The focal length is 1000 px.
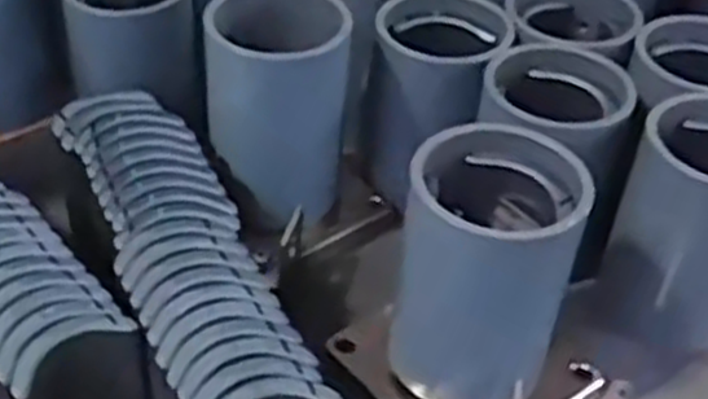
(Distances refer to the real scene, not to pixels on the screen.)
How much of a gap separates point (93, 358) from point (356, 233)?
220mm

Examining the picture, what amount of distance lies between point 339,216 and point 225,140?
0.095 meters

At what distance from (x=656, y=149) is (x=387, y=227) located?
0.178 meters

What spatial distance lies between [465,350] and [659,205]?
5.00 inches

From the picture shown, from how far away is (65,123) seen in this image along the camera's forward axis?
551mm

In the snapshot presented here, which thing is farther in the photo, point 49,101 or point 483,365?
point 49,101

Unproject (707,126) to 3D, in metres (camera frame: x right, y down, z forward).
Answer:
(0.192, -0.039, 0.561)

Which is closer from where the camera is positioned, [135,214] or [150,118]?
[135,214]

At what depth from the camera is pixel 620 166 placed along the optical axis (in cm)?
55.8

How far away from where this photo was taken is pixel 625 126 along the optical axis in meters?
0.545

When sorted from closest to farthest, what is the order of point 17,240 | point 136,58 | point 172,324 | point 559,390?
point 172,324, point 17,240, point 559,390, point 136,58

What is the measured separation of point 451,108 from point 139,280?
212mm

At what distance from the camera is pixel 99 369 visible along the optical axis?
45.6 centimetres

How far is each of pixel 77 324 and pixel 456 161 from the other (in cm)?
19.7

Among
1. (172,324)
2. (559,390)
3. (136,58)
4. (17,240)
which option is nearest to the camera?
(172,324)

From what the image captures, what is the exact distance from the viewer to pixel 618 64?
56.4 centimetres

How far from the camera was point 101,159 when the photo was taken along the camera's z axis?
20.86 inches

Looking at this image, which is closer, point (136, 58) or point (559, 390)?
point (559, 390)

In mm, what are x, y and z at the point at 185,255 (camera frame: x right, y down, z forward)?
(-82, 28, 481)

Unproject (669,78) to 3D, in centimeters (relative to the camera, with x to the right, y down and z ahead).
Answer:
(17.6, -6.7, 57.6)

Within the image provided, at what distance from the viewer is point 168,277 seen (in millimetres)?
468

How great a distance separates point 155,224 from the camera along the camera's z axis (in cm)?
49.5

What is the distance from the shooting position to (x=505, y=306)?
518 millimetres
